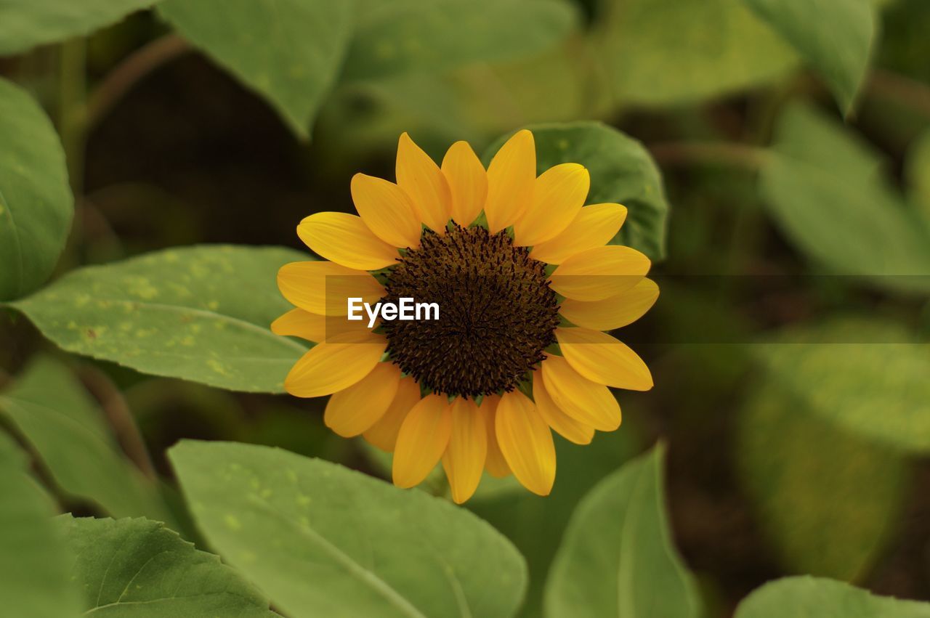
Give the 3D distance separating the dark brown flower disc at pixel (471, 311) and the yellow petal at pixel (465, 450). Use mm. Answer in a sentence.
As the crow flies, the dark brown flower disc at pixel (471, 311) to the yellow petal at pixel (465, 450) is 45 millimetres.
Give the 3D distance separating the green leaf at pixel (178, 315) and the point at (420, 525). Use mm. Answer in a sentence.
As the crow flies, the green leaf at pixel (178, 315) to the point at (420, 525) is 106 millimetres.
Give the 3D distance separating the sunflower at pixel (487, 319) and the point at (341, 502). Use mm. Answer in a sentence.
As the crow flies, the sunflower at pixel (487, 319) to the point at (341, 502) is 73 millimetres.
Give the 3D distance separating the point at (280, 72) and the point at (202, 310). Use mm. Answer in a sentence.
As the crow flies, the point at (280, 72) to the point at (202, 310) is 100 millimetres.
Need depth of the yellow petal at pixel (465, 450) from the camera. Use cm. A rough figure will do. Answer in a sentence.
The yellow petal at pixel (465, 450) has a depth from the camera of 40 centimetres.
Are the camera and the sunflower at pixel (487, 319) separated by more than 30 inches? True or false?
False.
